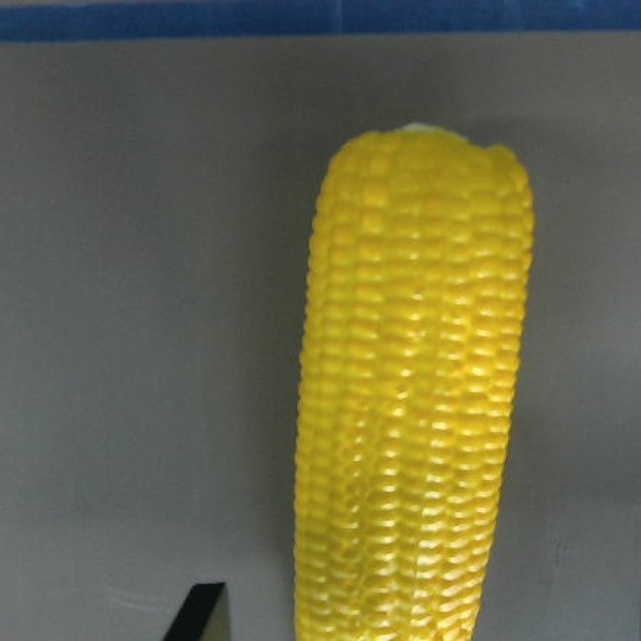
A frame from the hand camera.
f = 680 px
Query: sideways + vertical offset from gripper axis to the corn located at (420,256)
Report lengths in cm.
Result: left 0.3; up 8.0
